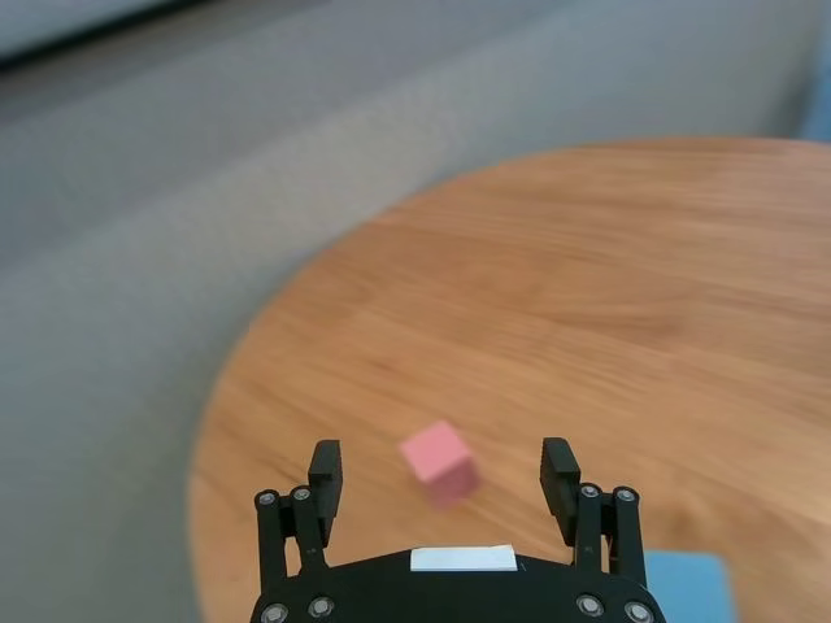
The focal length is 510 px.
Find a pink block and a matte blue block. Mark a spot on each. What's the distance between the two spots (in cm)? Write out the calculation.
Pink block: pixel (439, 460), depth ~ 26.8 cm
Matte blue block: pixel (688, 583), depth ~ 19.2 cm
Offset in the image plane ~ 9.5 cm
Depth offset = 26.8 - 19.2 = 7.6 cm
Distance = sqrt(offset in the image plane**2 + depth offset**2) = sqrt(9.5**2 + 7.6**2) = 12.2 cm
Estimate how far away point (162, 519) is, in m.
0.575
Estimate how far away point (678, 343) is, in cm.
32.3
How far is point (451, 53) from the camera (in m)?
0.552
